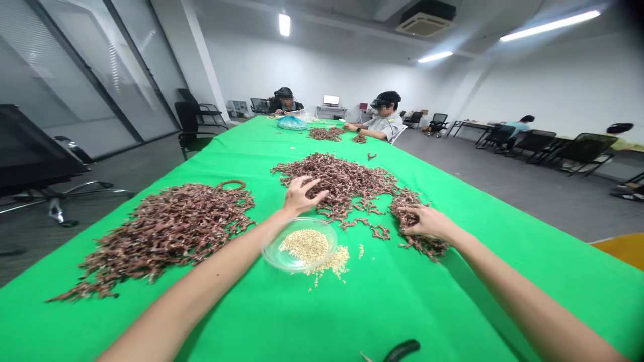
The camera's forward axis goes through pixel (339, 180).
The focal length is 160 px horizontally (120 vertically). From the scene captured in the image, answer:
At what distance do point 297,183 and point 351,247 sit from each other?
0.257m

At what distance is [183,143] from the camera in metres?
1.623

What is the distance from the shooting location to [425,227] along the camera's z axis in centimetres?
35.3

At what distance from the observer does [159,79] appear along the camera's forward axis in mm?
2393

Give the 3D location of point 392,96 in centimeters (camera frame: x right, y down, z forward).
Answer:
(47.7, -100.8, 143.9)

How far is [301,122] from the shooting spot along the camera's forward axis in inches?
57.24

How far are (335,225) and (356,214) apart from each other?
0.079 metres

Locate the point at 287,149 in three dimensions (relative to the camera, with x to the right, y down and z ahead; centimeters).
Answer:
(-30.4, -23.9, 92.5)

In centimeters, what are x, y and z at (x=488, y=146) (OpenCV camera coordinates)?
(448.3, -133.3, 476.7)

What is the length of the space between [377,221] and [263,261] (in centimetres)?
29.4

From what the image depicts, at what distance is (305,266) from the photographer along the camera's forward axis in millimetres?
313

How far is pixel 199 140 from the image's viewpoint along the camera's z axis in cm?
199.2

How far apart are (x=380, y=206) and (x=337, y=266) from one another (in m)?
0.267

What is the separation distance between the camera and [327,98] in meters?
5.218

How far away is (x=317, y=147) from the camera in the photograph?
3.402ft

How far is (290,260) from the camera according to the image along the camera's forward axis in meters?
0.320

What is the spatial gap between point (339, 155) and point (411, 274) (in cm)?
77.1
